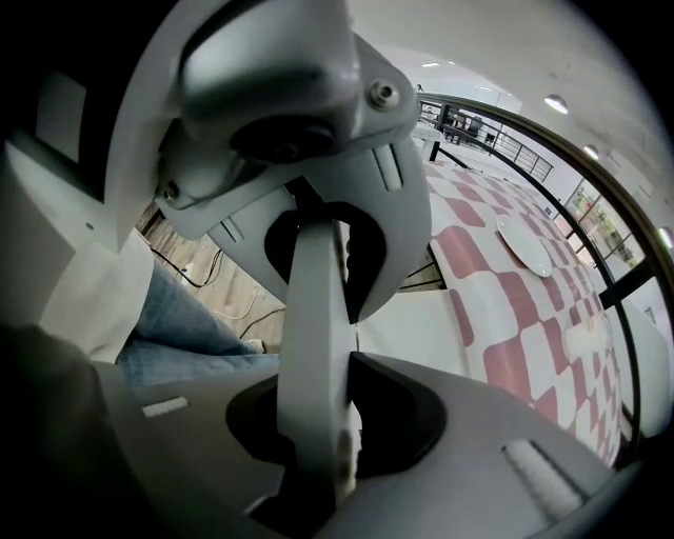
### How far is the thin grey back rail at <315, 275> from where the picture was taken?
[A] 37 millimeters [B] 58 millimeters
B

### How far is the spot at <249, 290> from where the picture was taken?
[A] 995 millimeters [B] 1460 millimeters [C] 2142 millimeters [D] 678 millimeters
A

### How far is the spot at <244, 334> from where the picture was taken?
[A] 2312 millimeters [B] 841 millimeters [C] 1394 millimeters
B

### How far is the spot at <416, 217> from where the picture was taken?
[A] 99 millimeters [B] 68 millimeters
B

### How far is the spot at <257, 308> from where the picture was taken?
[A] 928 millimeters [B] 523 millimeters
A

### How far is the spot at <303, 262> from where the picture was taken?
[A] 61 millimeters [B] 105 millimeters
A

